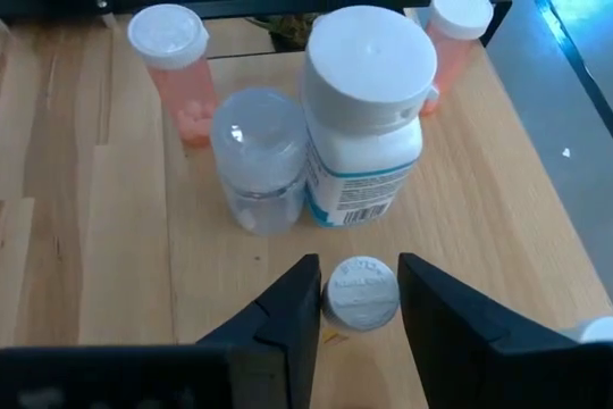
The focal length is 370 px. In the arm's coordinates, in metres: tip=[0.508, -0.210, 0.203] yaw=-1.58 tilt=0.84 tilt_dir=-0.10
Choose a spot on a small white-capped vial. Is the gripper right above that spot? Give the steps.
Small white-capped vial: at (360, 292)
Spot straight below the gripper: (364, 267)
Gap right in the image ≈ -0.004 m
Gap up in the image ≈ -0.011 m
Image right, in the arm's axes = (cos(yaw), sin(yaw)) = (cos(-1.58), sin(-1.58)) = (-0.009, -1.000)
Image up, in the arm's axes = (-sin(yaw), cos(yaw)) = (1.000, -0.009)
Move = gap right × image right + gap up × image up = -0.004 × (-0.009, -1.000) + (-0.011) × (1.000, -0.009) = (-0.011, 0.004) m
New position = tip + move = (0.508, -0.210) + (-0.011, 0.004) = (0.497, -0.206) m
Length of the move = √((-0.011)² + 0.004²) = 0.012 m
Lined up (within 0.02 m)? 0.012 < 0.02, so yes
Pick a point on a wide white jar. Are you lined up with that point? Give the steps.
Wide white jar: at (366, 114)
Spot straight below the gripper: (364, 267)
Gap right in the image ≈ -0.002 m
Gap up in the image ≈ 0.038 m
Image right, in the arm's axes = (cos(yaw), sin(yaw)) = (cos(-1.58), sin(-1.58)) = (-0.009, -1.000)
Image up, in the arm's axes = (-sin(yaw), cos(yaw)) = (1.000, -0.009)
Move = gap right × image right + gap up × image up = -0.002 × (-0.009, -1.000) + 0.038 × (1.000, -0.009) = (0.038, 0.002) m
New position = tip + move = (0.508, -0.210) + (0.038, 0.002) = (0.546, -0.208) m
Length of the move = √(0.038² + 0.002²) = 0.038 m
Lined up (within 0.02 m)? 0.038 ≥ 0.02, so no
